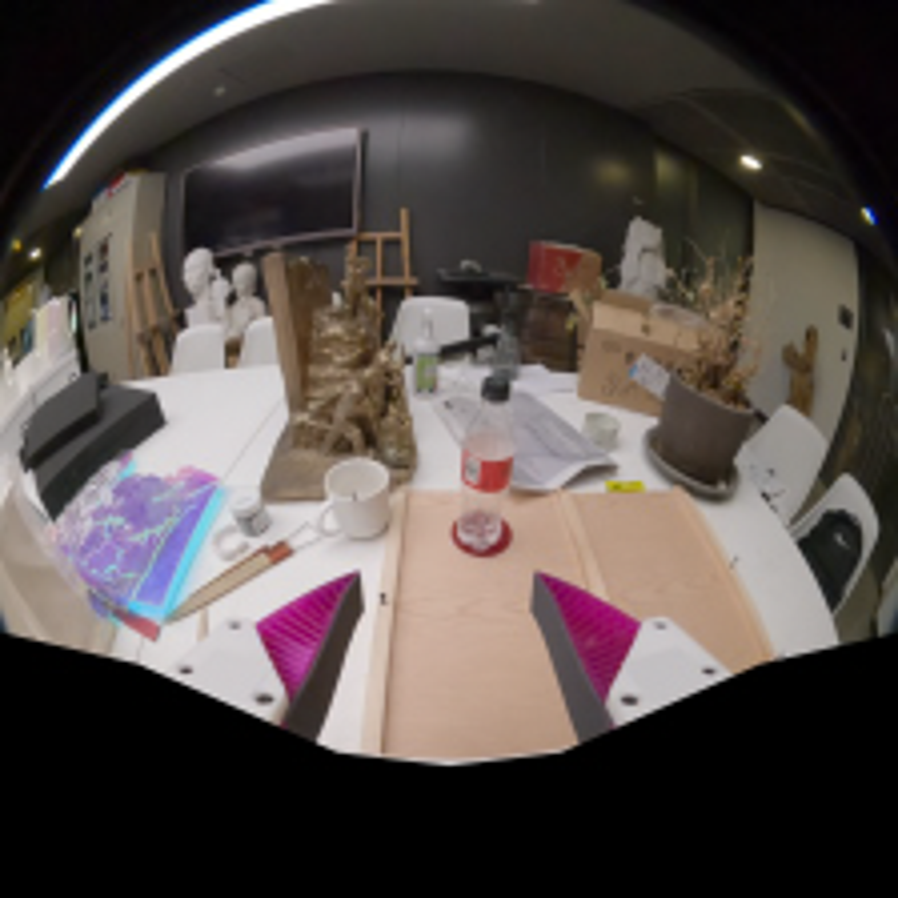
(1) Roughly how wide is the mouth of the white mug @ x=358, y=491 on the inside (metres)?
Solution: 0.083
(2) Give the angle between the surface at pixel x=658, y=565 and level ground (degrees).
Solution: 0
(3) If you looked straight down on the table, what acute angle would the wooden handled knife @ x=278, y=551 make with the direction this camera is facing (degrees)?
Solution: 41
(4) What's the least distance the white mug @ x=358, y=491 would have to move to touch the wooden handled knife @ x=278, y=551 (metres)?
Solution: 0.044
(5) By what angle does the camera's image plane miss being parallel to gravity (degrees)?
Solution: 34
